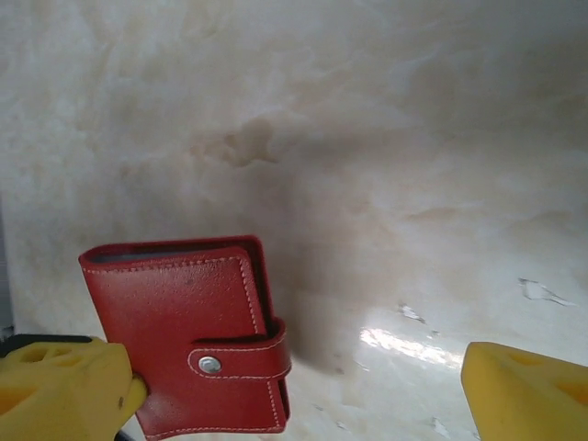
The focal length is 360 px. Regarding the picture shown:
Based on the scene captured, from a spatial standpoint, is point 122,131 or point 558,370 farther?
point 122,131

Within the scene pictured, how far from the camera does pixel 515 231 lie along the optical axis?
0.138 metres

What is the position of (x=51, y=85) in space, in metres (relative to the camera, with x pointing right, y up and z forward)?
(-0.255, 0.146, 0.376)

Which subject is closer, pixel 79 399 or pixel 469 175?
pixel 79 399

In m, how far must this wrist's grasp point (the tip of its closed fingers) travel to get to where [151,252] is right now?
0.085

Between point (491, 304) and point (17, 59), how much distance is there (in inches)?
21.53

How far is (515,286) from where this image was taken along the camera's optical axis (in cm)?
14.0

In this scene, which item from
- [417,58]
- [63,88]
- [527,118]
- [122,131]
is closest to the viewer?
[527,118]

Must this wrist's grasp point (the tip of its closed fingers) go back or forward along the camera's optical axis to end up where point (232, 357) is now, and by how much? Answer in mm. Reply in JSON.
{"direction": "forward", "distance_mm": 58}

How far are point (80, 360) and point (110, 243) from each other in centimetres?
28.4

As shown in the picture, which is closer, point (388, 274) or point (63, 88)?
point (388, 274)

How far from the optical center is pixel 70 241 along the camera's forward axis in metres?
0.393

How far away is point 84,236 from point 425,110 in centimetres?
35.2

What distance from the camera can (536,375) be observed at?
71mm

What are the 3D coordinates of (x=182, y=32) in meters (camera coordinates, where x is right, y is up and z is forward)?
(-0.075, 0.129, 0.241)

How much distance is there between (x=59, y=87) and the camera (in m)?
0.366

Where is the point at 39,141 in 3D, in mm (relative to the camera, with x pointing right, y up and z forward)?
(-295, 97, 414)

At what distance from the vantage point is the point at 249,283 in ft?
0.454

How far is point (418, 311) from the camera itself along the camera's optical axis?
6.48 inches

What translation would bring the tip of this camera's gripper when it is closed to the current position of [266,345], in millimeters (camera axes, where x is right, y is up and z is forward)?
(-12, -14, 54)

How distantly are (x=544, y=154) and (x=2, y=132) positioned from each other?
62.0 centimetres

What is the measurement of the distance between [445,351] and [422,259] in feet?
0.137

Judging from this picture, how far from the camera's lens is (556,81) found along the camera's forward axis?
0.125m

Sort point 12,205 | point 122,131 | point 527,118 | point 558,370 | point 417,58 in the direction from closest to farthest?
point 558,370, point 527,118, point 417,58, point 122,131, point 12,205

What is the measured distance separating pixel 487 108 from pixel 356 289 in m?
0.099

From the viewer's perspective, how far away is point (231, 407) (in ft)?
0.549

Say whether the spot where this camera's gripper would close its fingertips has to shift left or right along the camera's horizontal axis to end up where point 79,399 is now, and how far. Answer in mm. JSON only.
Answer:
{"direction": "left", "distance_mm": 45}
